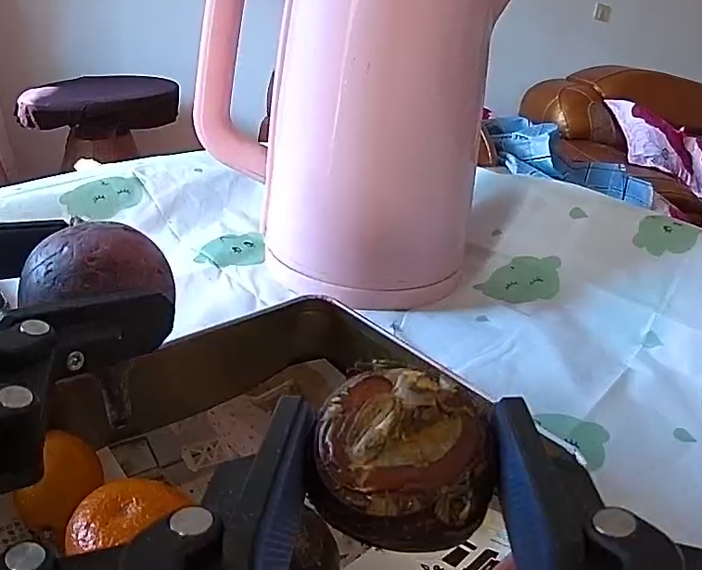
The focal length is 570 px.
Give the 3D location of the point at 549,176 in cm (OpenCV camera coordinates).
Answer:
(47.2, -25.9, 128.7)

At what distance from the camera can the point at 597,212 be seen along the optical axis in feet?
1.273

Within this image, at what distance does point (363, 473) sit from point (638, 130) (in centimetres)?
246.7

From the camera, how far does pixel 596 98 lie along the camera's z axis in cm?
229.9

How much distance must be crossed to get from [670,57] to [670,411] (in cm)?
313.2

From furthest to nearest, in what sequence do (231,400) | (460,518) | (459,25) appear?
(459,25), (231,400), (460,518)

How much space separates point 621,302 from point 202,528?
335 mm

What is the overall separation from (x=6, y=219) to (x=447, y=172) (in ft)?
1.005

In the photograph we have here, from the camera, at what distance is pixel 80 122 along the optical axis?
1694 mm

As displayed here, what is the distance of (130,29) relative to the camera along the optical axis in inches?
81.30

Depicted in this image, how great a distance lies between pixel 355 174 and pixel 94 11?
2.249 metres

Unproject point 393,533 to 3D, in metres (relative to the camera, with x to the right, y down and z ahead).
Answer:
(0.007, 0.045, 0.097)

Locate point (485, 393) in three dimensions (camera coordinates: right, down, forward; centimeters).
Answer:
(6.7, 5.5, 27.7)

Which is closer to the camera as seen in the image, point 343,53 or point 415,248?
point 343,53

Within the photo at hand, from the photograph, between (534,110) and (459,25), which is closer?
(459,25)

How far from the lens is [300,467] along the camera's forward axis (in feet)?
0.340

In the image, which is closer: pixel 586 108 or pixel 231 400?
pixel 231 400

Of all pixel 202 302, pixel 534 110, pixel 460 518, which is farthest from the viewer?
pixel 534 110

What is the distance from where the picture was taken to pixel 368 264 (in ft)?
1.111

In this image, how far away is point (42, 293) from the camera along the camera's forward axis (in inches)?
5.72

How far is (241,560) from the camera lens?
0.073 meters

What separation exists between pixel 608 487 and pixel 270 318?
0.167 m

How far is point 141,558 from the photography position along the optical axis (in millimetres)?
69
